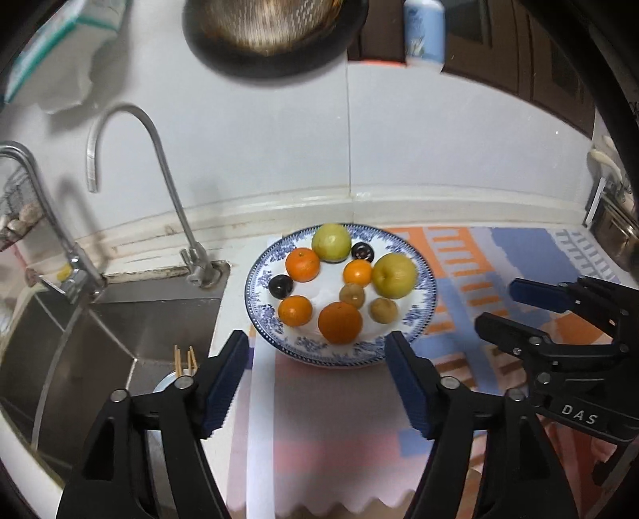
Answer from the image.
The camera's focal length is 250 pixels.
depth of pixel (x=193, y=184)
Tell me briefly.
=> The camera is 326 mm from pixel (x=193, y=184).
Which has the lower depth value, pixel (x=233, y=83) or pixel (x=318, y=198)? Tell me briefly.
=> Pixel (x=233, y=83) is nearer the lens.
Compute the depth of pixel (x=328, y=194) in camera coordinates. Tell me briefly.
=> Somewhere near 356 mm.
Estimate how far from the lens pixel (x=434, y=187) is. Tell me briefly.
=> Looks like 351 mm.
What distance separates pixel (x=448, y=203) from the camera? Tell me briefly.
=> I'd estimate 355 mm.
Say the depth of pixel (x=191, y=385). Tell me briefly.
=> I'd say 70 mm.
